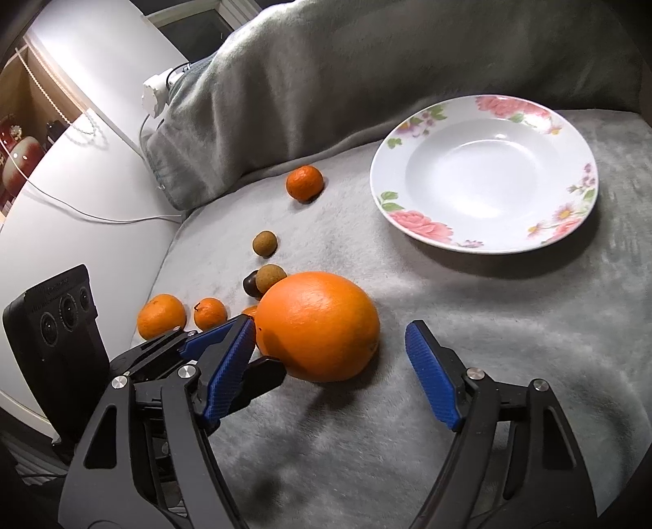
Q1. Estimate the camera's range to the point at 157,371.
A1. Approximately 0.129 m

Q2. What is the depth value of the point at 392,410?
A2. Approximately 0.113 m

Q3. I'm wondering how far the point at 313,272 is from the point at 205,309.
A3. Approximately 0.146 m

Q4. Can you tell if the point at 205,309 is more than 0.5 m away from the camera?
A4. Nope

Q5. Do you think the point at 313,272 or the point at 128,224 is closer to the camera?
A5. The point at 313,272

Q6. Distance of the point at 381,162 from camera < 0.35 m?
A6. Yep

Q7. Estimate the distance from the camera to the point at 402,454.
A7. Approximately 0.095 m

